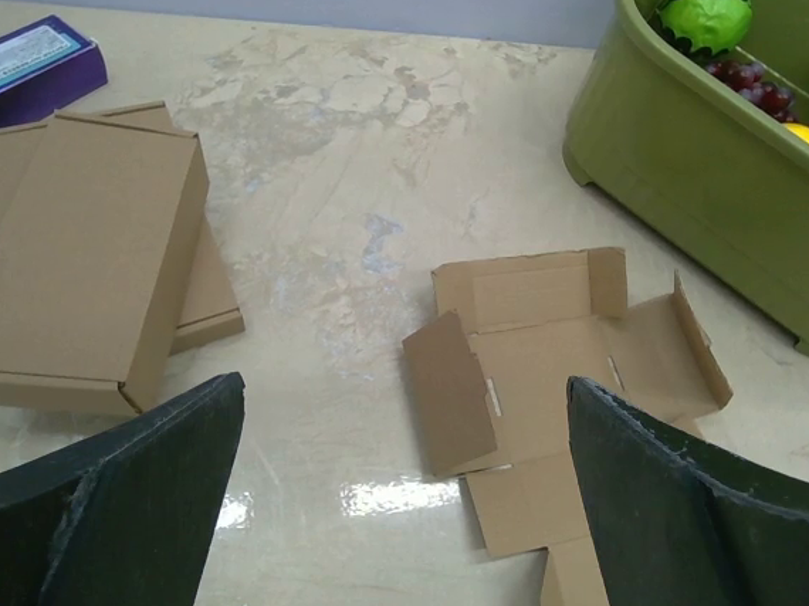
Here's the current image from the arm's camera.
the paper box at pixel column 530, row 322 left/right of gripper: right
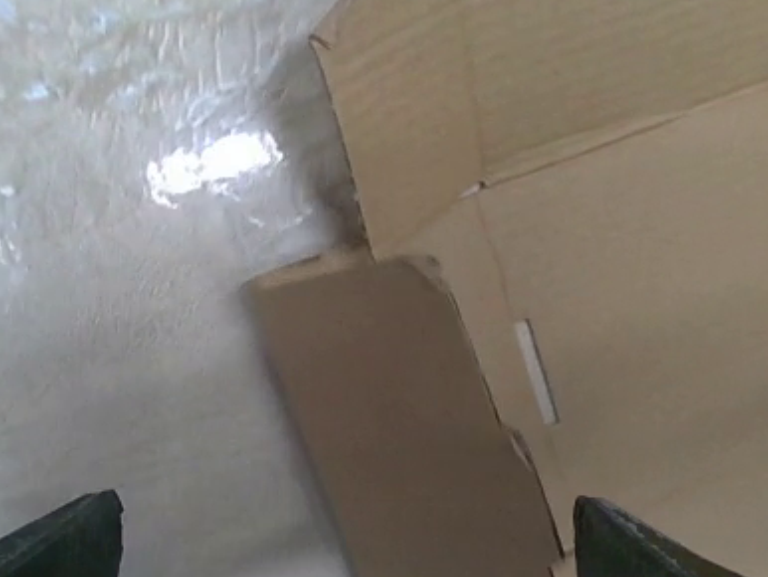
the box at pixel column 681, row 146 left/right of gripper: right
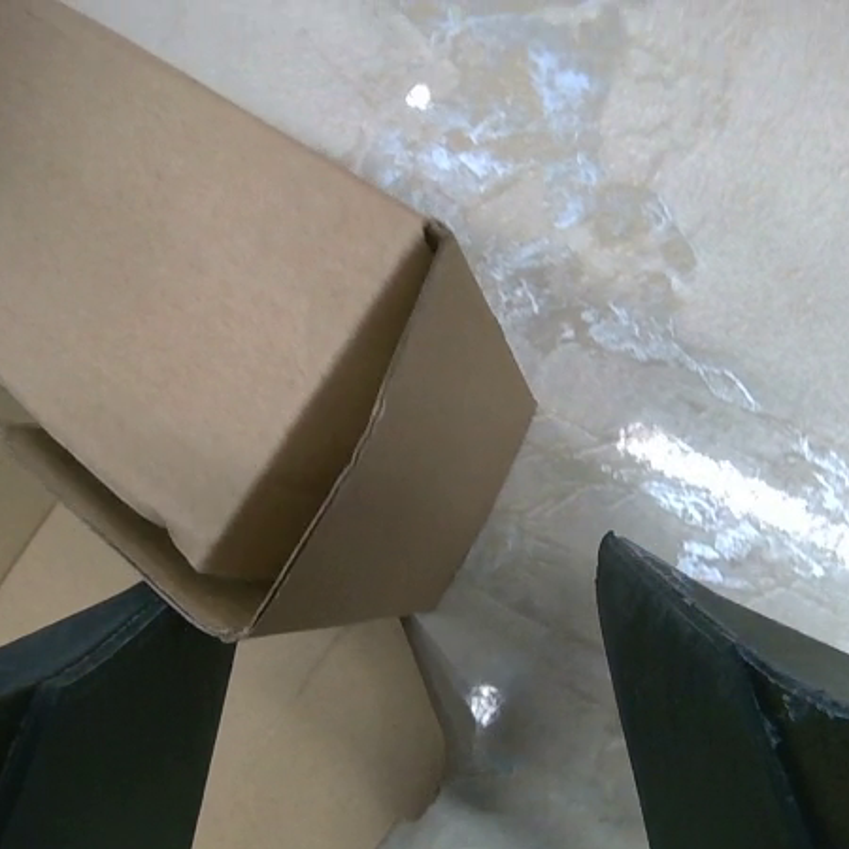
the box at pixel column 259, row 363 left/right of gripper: left
